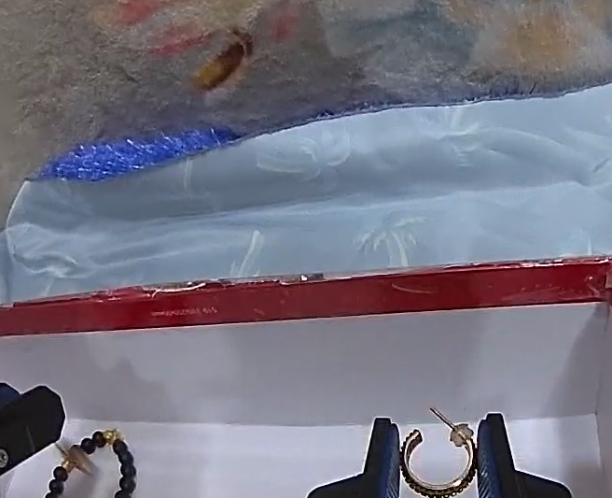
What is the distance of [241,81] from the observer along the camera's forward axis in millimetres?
351

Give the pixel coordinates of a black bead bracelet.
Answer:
(102,490)

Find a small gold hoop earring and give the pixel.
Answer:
(438, 467)

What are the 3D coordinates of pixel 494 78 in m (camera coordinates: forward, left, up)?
(0.305, -0.103, 0.098)

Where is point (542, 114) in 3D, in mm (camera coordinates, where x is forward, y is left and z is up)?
(287, -124, 75)

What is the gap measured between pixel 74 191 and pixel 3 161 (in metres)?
0.111

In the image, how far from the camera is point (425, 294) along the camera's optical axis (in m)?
0.191

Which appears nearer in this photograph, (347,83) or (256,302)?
(256,302)

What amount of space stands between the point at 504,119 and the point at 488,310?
0.144m

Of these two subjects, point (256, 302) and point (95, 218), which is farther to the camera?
point (95, 218)

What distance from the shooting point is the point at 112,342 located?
0.248 metres

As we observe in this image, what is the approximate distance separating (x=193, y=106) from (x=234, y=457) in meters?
0.225

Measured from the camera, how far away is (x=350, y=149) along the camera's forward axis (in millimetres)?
307

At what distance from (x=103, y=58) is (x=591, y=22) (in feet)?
0.975

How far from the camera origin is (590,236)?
0.255 metres

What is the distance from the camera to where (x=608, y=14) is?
0.256 meters

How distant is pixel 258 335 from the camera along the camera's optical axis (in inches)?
8.73

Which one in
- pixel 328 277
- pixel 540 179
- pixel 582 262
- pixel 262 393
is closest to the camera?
pixel 582 262

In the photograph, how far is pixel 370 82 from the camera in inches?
13.27
